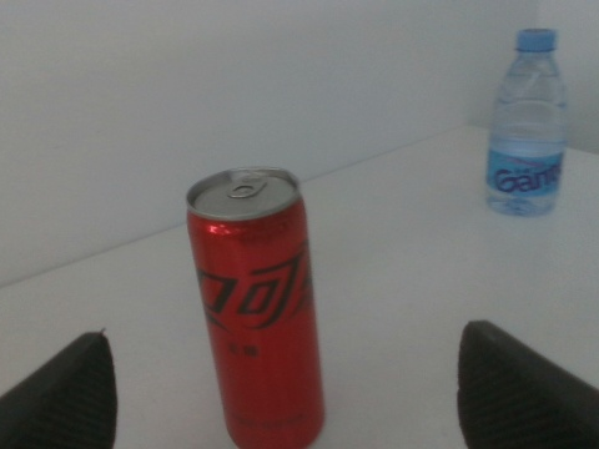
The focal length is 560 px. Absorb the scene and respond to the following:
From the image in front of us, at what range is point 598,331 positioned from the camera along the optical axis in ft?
1.269

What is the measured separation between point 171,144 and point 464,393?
0.476 m

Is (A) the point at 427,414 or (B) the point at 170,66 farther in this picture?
(B) the point at 170,66

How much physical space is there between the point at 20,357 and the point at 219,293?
229 millimetres

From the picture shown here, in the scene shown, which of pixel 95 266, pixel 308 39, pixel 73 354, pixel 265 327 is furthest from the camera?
pixel 308 39

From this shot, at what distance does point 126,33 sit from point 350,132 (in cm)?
29.7

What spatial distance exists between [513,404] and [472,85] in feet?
2.505

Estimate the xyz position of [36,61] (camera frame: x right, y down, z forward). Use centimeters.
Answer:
(-21.4, -13.3, 45.5)

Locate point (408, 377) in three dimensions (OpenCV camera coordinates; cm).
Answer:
(6.8, 9.6, 35.8)

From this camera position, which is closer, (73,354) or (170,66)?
(73,354)

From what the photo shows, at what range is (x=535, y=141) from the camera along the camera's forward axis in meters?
0.506

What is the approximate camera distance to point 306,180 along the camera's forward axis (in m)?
0.654

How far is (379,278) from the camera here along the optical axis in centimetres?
46.0

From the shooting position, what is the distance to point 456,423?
0.323 meters

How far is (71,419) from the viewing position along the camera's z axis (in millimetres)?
94

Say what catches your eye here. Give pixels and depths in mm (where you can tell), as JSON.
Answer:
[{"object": "can", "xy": [252, 306], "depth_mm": 250}, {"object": "water bottle", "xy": [528, 125]}]

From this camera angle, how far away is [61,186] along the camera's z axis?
50.1 centimetres

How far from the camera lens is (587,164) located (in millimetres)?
640
